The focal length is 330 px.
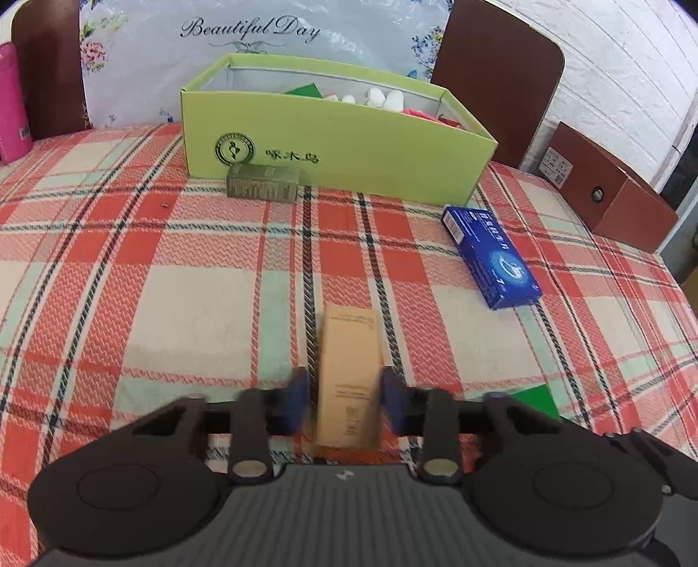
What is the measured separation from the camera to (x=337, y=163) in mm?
266

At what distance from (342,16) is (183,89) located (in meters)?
0.224

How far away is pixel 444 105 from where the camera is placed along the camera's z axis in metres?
0.340

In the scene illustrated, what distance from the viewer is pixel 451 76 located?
349 millimetres

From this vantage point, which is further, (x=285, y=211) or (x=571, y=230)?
(x=571, y=230)

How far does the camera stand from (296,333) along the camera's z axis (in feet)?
0.616

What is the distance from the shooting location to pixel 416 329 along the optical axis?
8.23 inches

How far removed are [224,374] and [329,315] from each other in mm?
66

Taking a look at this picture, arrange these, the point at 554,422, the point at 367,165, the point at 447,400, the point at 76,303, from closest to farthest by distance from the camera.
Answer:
1. the point at 554,422
2. the point at 447,400
3. the point at 76,303
4. the point at 367,165

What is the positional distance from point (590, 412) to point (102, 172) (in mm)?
499

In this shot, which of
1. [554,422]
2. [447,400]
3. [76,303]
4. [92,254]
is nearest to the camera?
[554,422]

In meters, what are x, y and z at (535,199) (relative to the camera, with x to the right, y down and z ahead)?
(0.267, -0.134, 0.383)

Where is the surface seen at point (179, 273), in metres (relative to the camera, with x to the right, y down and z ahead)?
(-0.110, -0.015, 0.197)

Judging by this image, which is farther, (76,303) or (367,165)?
(367,165)

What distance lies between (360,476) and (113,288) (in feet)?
0.662

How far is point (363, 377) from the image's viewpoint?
5.59 inches

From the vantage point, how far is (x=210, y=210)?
0.239 m

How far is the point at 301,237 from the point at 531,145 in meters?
0.442

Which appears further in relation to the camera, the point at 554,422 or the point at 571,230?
the point at 571,230

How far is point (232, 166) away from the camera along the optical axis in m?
0.246

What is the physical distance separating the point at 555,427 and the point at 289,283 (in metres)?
0.174

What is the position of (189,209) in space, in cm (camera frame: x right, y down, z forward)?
(-12.5, -6.9, 23.6)

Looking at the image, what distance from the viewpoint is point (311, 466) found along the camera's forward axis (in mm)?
61
